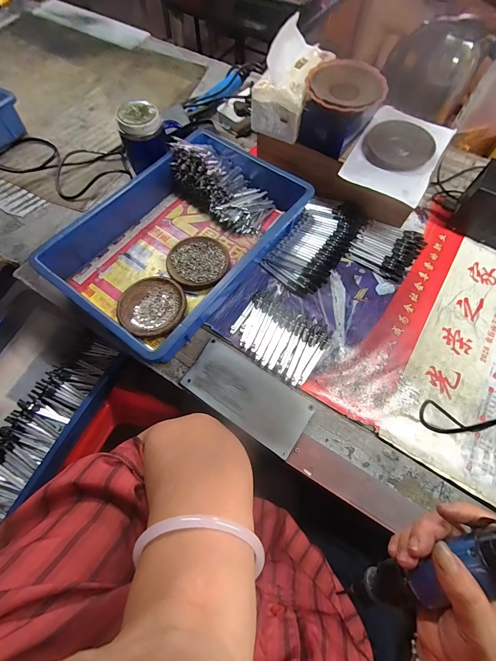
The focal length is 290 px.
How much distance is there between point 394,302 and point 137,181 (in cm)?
52.9

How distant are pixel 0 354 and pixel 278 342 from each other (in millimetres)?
593

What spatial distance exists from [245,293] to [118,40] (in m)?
0.874

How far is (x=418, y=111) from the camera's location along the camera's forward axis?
2.546 feet

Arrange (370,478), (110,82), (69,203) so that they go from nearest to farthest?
(370,478)
(69,203)
(110,82)

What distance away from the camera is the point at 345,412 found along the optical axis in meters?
0.450

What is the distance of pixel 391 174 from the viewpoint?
1.720 ft

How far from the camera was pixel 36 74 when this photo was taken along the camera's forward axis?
783 mm

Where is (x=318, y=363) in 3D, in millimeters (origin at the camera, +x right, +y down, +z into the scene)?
(116, 54, 479)

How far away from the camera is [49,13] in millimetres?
856

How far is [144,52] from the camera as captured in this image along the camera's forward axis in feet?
2.656

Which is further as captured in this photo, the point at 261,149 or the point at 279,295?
the point at 261,149

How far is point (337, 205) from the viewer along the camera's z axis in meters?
0.586

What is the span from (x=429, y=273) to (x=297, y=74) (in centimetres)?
42.2

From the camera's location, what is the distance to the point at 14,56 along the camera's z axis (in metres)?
0.812

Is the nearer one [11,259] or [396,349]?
[396,349]

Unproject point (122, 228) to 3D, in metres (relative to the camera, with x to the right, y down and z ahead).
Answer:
(-0.245, -0.201, 0.568)

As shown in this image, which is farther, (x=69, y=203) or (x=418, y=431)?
(x=69, y=203)

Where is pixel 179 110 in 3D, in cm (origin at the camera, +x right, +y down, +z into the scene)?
(-15.1, -48.7, 64.0)

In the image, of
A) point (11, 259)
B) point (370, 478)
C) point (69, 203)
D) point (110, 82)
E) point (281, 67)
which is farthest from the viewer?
point (110, 82)

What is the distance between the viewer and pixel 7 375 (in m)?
0.624

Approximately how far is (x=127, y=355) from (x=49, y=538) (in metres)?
0.421

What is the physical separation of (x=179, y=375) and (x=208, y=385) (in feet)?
0.175
